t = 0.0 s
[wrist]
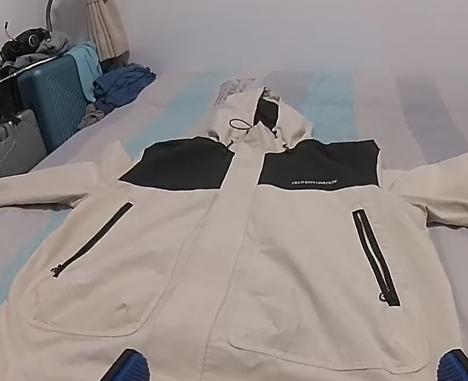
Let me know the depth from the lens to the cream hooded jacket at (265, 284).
about 39.1 cm
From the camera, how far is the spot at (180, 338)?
about 32.8 cm
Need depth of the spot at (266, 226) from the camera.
about 48.2 cm
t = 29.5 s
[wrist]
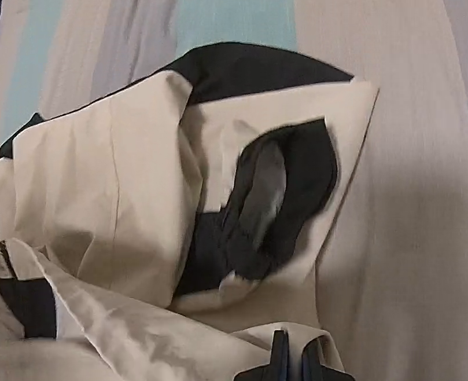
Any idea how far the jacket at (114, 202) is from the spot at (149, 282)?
about 7.9 cm
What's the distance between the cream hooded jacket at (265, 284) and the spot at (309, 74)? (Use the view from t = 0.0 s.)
about 100.0 cm
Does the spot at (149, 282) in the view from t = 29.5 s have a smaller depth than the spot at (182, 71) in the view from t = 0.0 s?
yes
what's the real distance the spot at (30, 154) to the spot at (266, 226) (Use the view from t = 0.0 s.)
about 87.3 cm
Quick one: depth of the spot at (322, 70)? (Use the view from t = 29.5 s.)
about 28.6 cm
